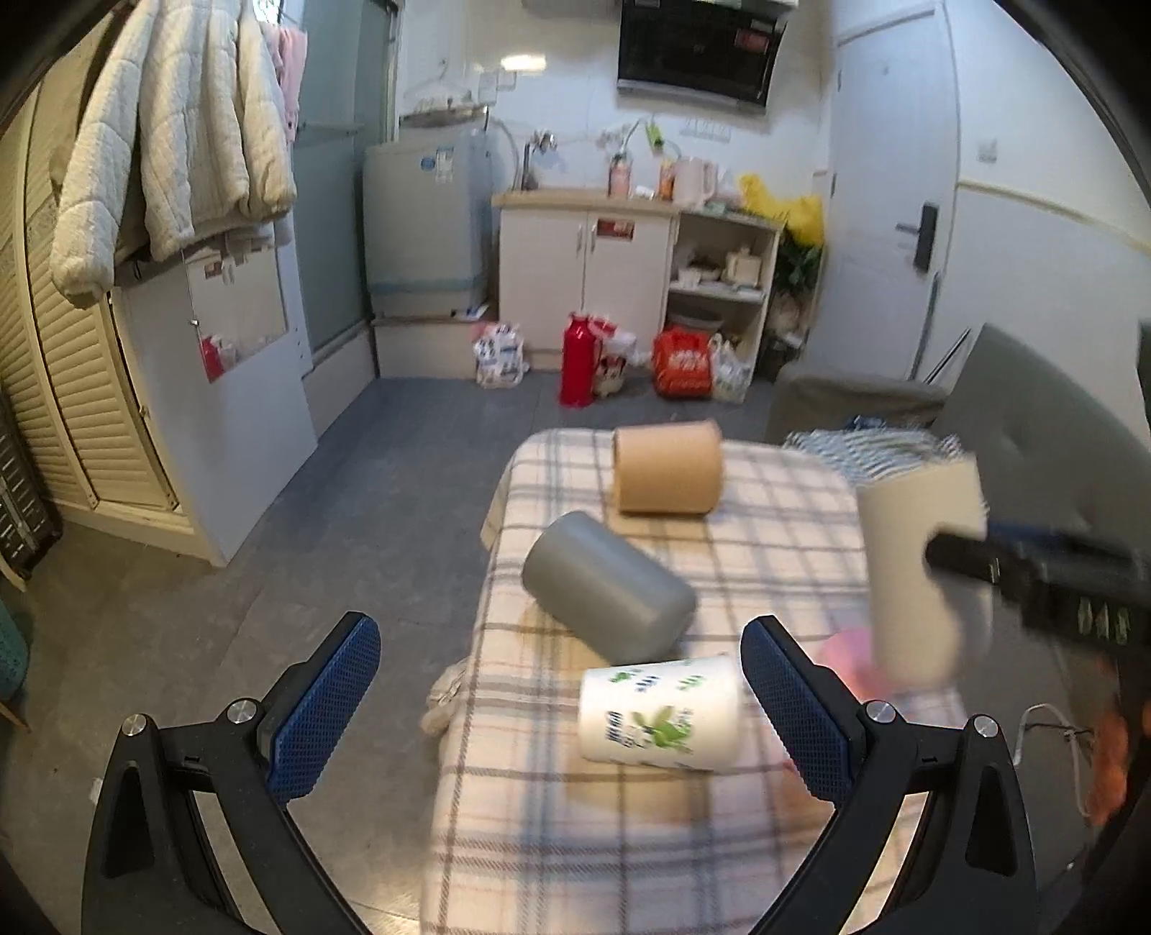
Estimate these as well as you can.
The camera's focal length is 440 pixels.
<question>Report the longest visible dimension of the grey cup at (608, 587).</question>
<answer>11.2 centimetres.</answer>
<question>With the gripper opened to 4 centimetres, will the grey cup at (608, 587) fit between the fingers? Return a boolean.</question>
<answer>False</answer>
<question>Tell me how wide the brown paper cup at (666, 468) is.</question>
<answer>9.3 centimetres.</answer>
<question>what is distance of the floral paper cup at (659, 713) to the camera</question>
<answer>19.6 centimetres.</answer>
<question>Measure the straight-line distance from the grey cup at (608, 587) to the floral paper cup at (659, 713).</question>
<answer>8.3 centimetres.</answer>
